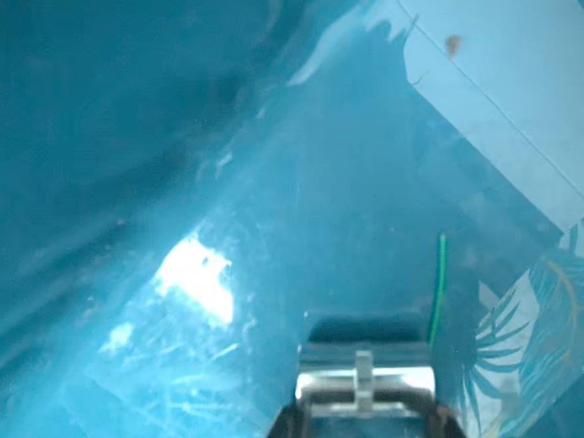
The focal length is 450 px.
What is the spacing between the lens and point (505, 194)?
0.269 ft

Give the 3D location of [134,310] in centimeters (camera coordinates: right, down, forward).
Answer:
(-3.1, 1.7, 9.9)

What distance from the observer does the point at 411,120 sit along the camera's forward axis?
0.263 feet

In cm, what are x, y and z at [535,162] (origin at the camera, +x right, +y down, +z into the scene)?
(4.7, -1.0, 7.9)

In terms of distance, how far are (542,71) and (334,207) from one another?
1.79 inches

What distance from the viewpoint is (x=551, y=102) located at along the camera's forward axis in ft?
0.25

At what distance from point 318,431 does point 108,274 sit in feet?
0.18

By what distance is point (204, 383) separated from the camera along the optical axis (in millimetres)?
103

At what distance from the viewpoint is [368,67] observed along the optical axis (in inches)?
3.10

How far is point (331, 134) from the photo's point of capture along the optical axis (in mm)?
83

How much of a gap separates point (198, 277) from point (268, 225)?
0.02 metres

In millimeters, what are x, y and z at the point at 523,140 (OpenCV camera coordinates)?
(44, -14, 79)

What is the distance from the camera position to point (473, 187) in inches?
3.24

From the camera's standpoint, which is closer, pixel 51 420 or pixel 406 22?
pixel 406 22

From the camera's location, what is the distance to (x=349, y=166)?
84 millimetres

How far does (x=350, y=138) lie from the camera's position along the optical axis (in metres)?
0.08

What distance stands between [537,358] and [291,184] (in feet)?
0.20

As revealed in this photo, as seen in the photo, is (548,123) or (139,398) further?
(139,398)

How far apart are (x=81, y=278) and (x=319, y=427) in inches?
2.26

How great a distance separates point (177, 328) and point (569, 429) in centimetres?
8.8

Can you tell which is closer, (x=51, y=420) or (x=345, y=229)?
(x=345, y=229)
